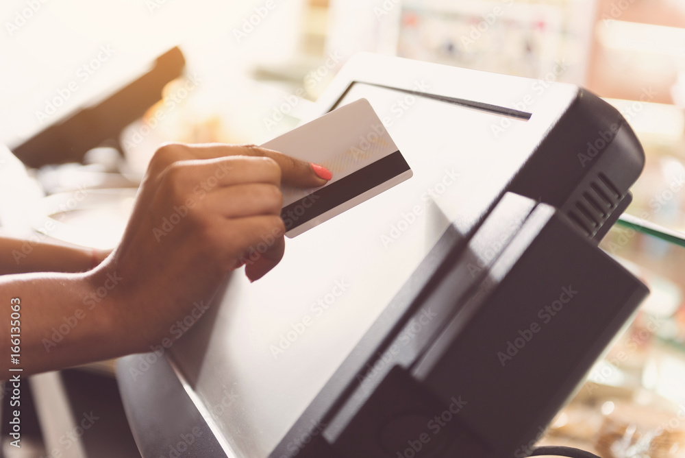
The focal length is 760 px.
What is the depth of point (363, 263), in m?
0.461
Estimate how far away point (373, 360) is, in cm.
38.3
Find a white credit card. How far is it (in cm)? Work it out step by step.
Position in the image: (344, 159)
Edge pixels: (281, 217), (382, 123)
Apparent size = √((382 − 281)² + (217 − 123)²) = 138 px
Actual size ≈ 8.2 cm
Distance from the camera = focal length × actual size / apparent size = 760 × 8.2 / 138 = 45.2 cm
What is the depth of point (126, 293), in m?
0.474
